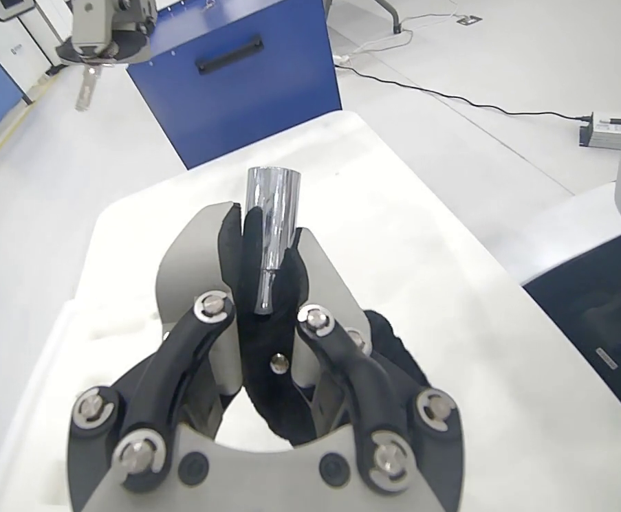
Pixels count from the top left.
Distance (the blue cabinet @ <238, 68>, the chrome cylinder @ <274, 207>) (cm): 66.1
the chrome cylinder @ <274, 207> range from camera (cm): 10.8
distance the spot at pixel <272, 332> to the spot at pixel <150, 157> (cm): 230.7
